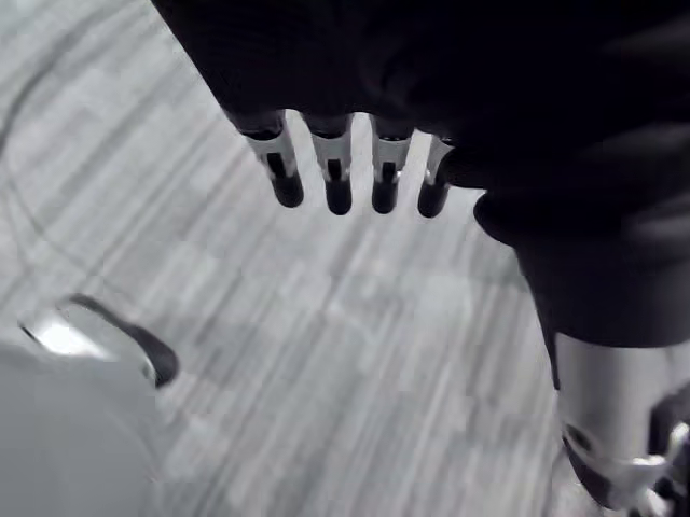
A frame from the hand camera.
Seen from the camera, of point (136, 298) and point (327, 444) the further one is point (327, 444).
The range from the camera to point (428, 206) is 0.198 m.
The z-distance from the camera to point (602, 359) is 0.120 m.
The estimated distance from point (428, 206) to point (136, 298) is 0.510 m.
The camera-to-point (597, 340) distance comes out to 0.118 m.
